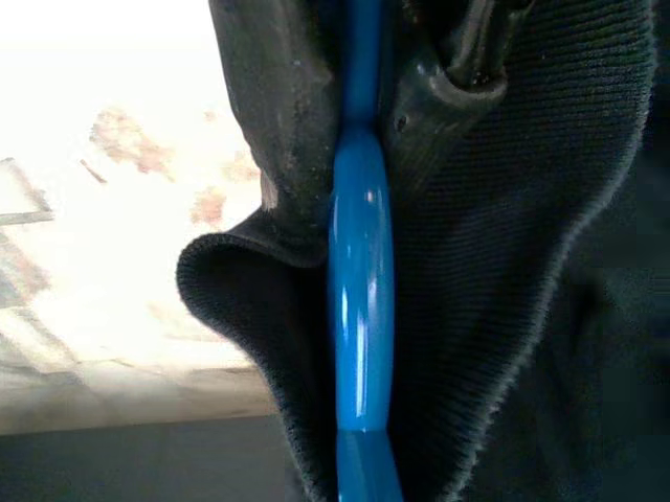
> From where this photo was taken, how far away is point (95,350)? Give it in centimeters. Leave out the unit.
109.1
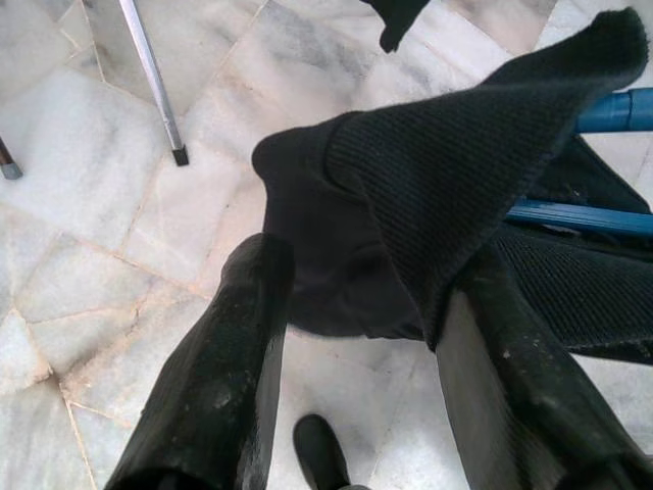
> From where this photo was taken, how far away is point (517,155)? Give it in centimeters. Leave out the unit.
6.9
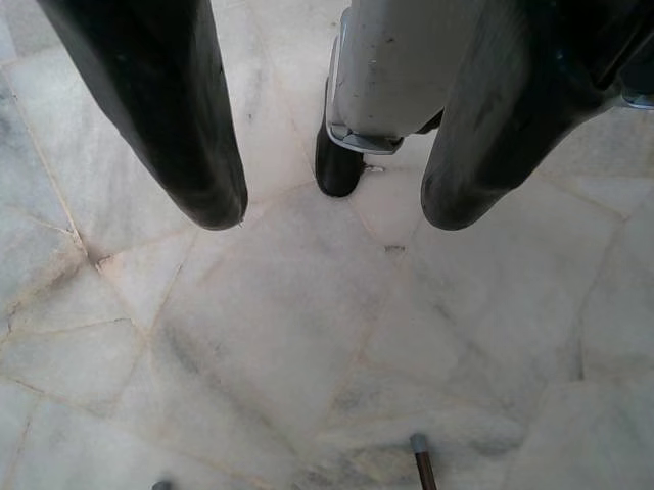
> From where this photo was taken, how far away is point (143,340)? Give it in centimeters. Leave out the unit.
62.6
